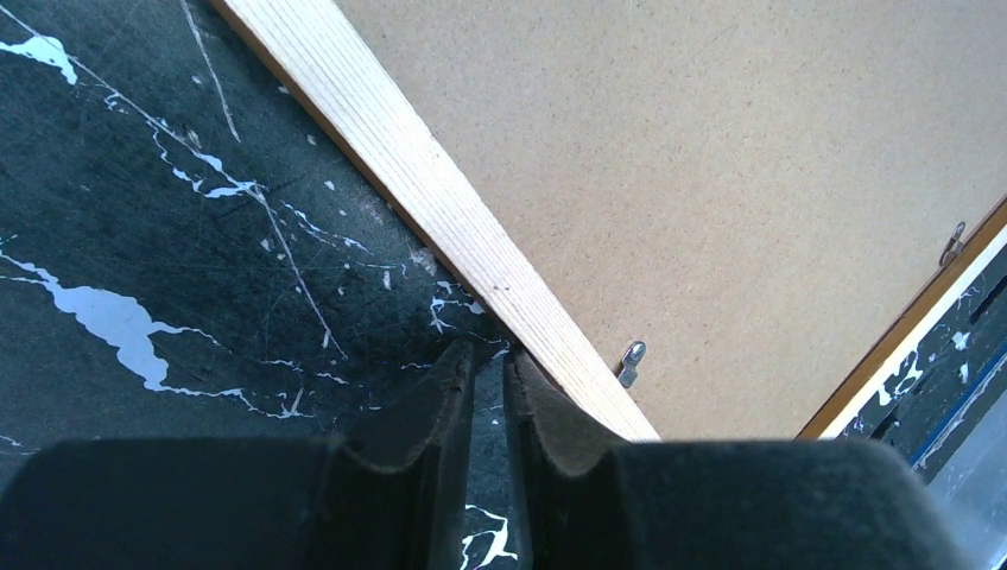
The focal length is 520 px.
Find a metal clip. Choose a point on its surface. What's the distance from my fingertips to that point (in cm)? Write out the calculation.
Where the fingertips would meet: pixel (485, 351), depth ≈ 14.9 cm
Metal clip: pixel (629, 361), depth ≈ 17.4 cm
Forward = object depth − fingertip depth = 17.4 − 14.9 = 2.5 cm
Right of the fingertips ≈ 4.8 cm
Down from the fingertips ≈ 0.7 cm
Total distance = √(forward² + right² + down²) = √(2.5² + 4.8² + 0.7²) = 5.5 cm
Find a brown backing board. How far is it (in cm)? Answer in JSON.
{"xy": [736, 177], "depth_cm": 16.6}
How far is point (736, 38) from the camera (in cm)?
14.6
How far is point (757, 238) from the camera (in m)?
0.181
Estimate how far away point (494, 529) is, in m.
0.184
